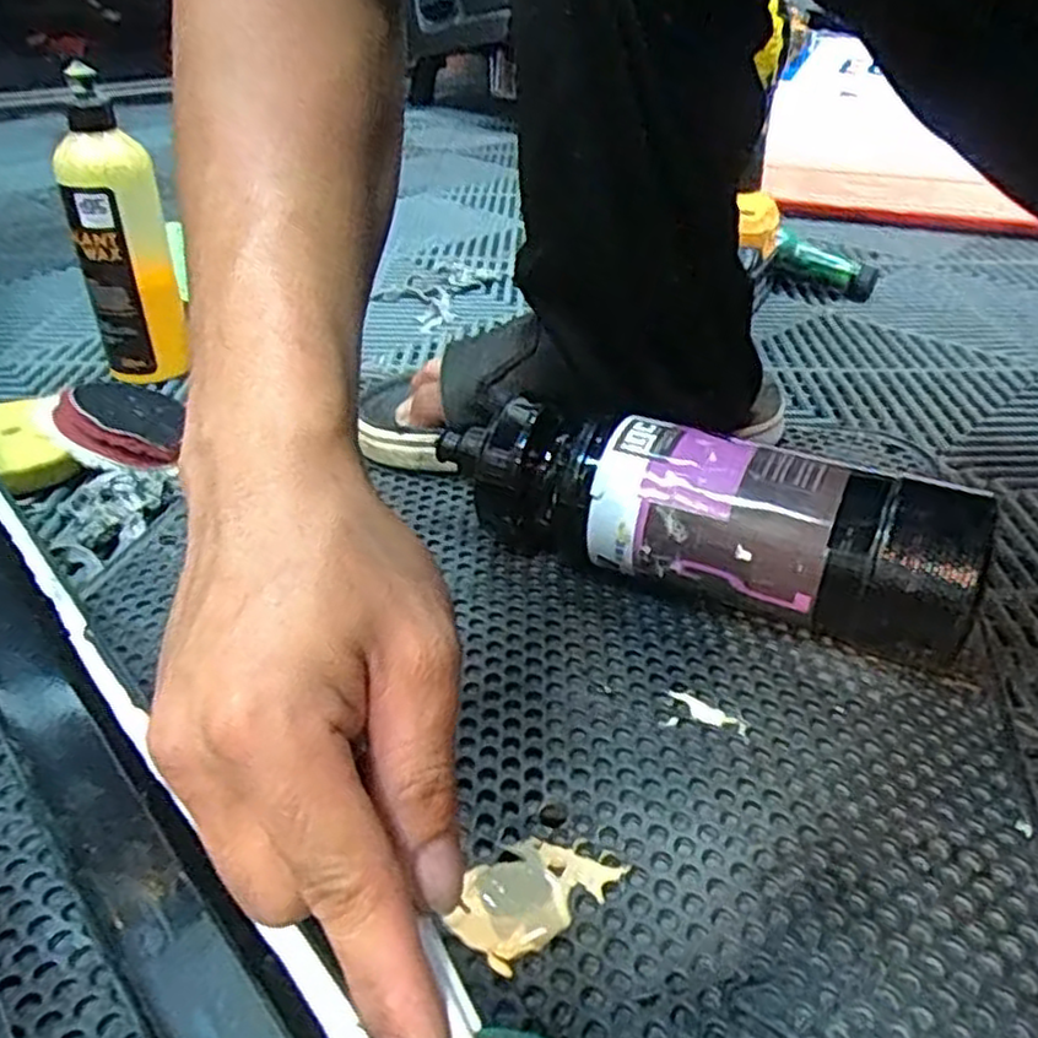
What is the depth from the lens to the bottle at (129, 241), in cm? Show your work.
Edges: (72, 60), (162, 381)
Actual size across the view ~ 24.2 cm
Size in the image = sqrt((162 - 72)**2 + (381 - 60)**2) = 333 px
Focal length ~ 860 px
Depth = focal length * actual size / size in the image = 860 * 24.2 / 333 = 62.5 cm
